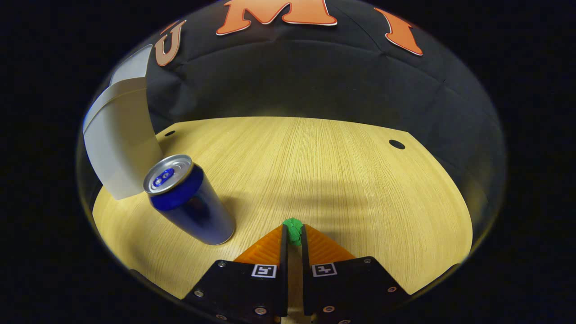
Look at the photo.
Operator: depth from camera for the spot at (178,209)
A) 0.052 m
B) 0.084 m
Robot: B)
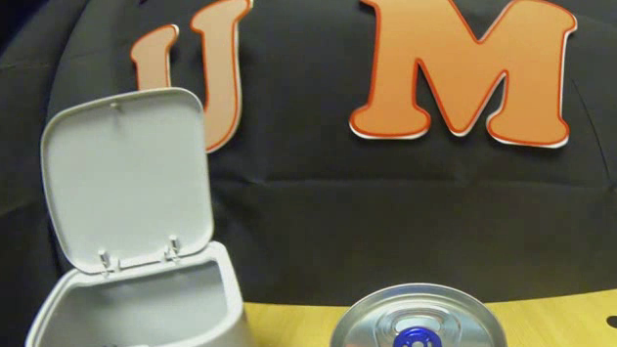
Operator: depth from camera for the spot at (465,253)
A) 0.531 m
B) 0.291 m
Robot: A)
